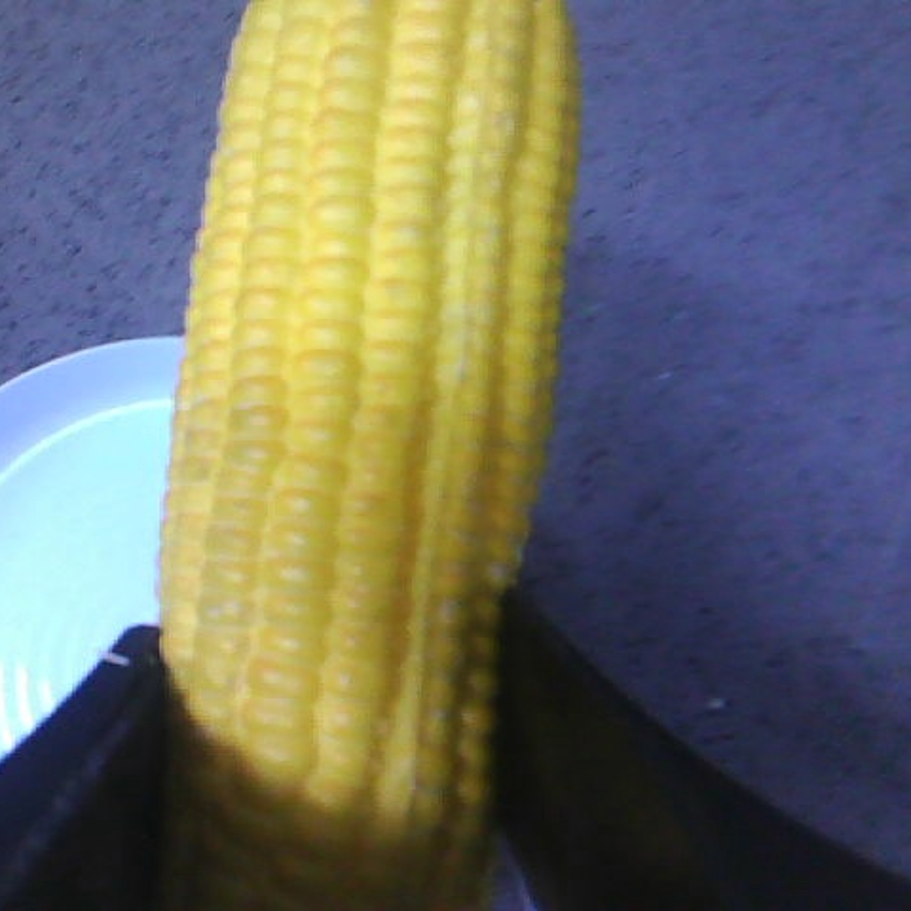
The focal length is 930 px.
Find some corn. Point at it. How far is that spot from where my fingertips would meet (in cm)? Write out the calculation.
Where the fingertips would meet: pixel (342, 690), depth ≈ 11.7 cm
Corn: pixel (372, 418), depth ≈ 9.3 cm
Ahead = object depth - fingertip depth = 9.3 - 11.7 = -2.4 cm
Right of the fingertips ≈ 0.2 cm
Down from the fingertips ≈ -3.3 cm
Distance = sqrt(ahead^2 + right^2 + down^2) = sqrt((-2.4)^2 + 0.2^2 + (-3.3)^2) = 4.1 cm
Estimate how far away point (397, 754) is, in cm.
9.0
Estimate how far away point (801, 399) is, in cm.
26.4
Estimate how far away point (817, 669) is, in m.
0.241
